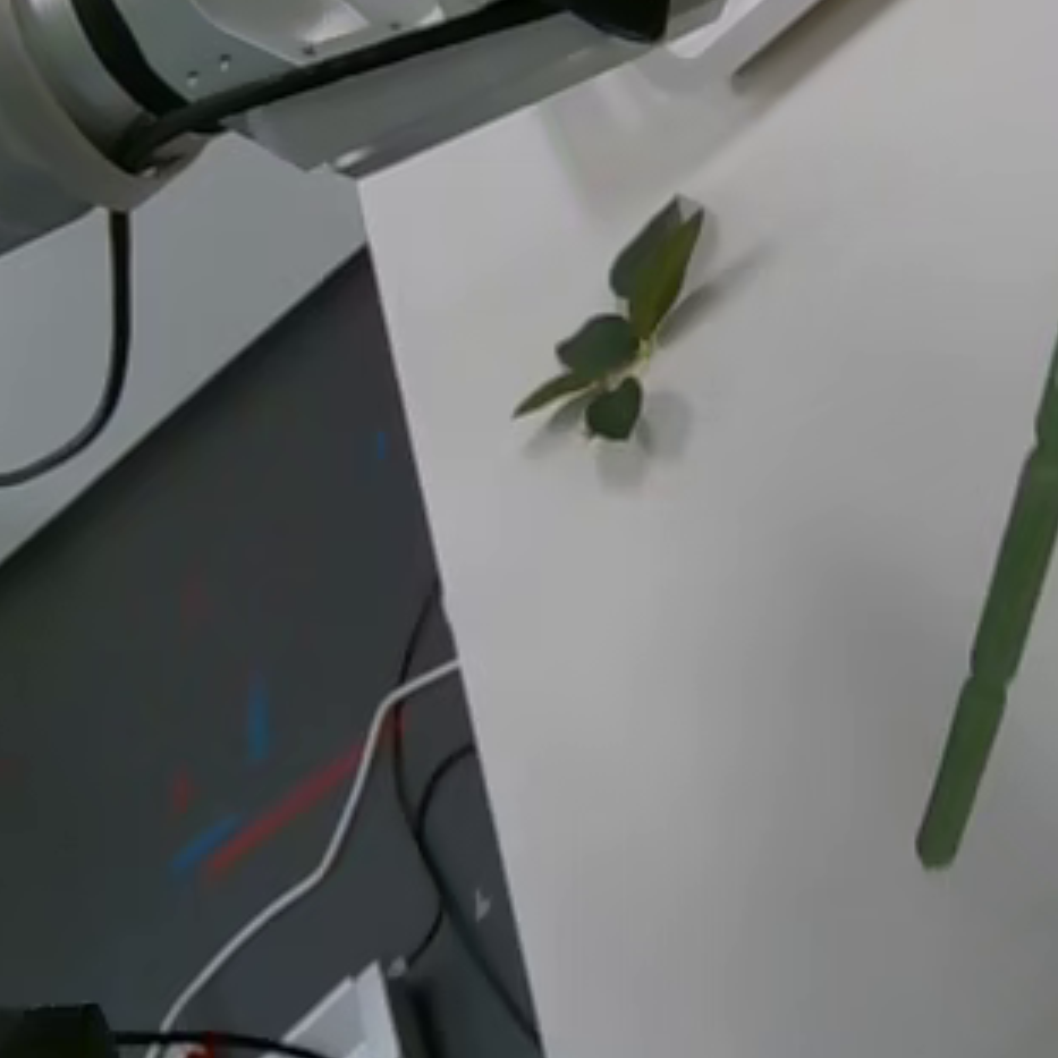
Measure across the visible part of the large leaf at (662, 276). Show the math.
Physical span ≈ 5.7 cm
Edge pixels: (637, 327), (695, 211)
Apparent span = sqrt((695 - 637)^2 + (327 - 211)^2) = 130 px
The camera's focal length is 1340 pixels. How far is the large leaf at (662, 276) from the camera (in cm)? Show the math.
Depth = focal length * physical span / apparent span = 1340 * 5.7 / 130 = 58.8 cm
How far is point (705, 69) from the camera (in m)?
0.654
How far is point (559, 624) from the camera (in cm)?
51.9
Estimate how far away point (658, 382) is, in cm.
57.3
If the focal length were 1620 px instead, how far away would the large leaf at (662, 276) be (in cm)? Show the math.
Depth = focal length * physical span / apparent span = 1620 * 5.7 / 130 = 71.0 cm
